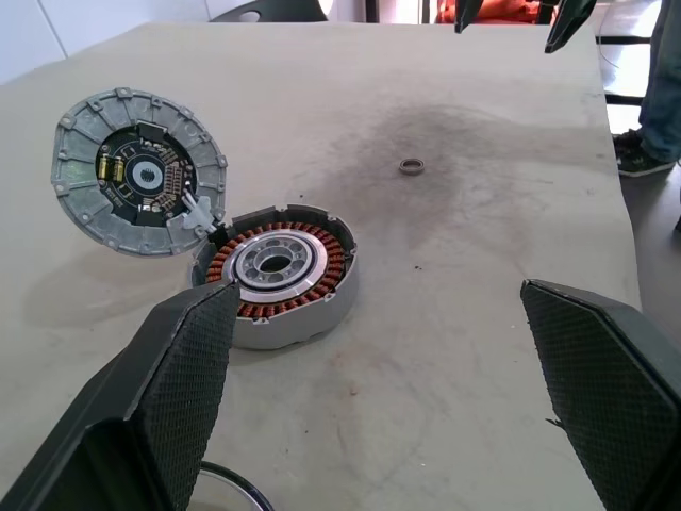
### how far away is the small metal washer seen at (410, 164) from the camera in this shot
That's 13.2 inches.

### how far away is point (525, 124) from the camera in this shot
That's 14.7 inches.

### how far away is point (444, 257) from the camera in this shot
That's 10.0 inches.

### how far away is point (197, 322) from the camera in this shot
That's 3.1 inches.

